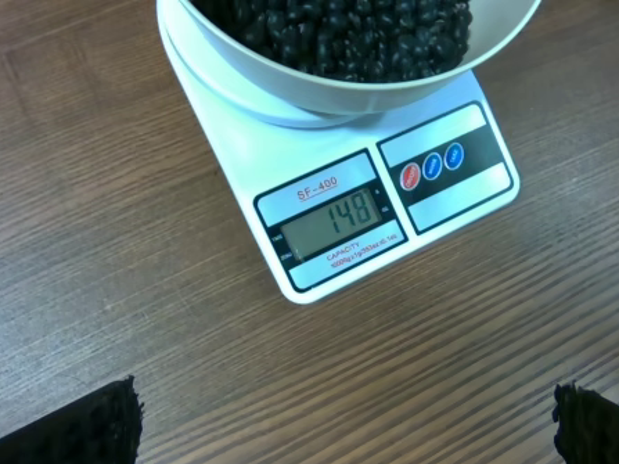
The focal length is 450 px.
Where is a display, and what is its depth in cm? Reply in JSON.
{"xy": [344, 216], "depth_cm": 24.0}
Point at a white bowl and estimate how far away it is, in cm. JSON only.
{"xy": [319, 94], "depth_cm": 17.4}
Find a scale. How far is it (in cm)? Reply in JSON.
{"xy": [355, 187], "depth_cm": 24.2}
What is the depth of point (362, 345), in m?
0.254
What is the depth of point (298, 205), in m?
0.235
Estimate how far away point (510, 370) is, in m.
0.267
